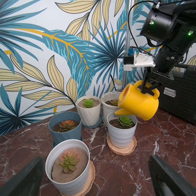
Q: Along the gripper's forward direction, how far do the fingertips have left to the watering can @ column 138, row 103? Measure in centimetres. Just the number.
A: 27.6
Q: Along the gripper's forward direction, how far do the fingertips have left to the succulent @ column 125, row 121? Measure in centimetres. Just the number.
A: 32.3
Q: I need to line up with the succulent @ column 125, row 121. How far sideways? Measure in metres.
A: right: 0.127
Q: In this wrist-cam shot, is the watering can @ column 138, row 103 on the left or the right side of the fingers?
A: right
